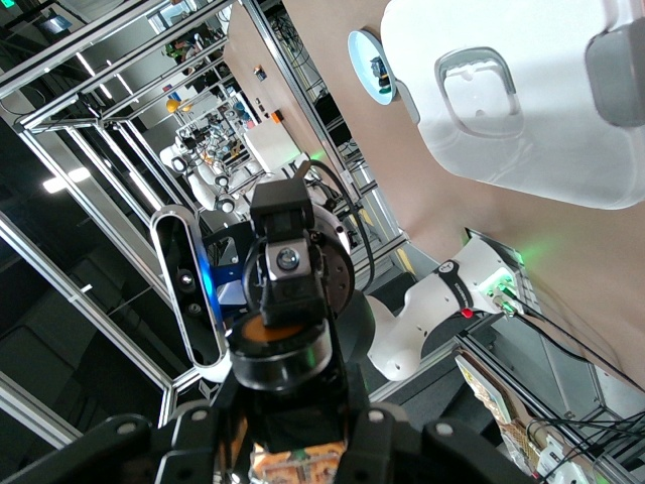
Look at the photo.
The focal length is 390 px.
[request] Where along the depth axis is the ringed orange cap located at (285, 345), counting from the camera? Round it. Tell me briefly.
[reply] 5 in from the camera.
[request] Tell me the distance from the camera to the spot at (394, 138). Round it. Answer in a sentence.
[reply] It's 44 in away.
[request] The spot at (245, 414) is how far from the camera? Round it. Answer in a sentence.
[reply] The spot at (245, 414) sits about 6 in away.
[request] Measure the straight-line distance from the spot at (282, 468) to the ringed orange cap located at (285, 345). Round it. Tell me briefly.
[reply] About 2 in.
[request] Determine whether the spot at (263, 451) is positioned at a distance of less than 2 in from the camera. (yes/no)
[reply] no
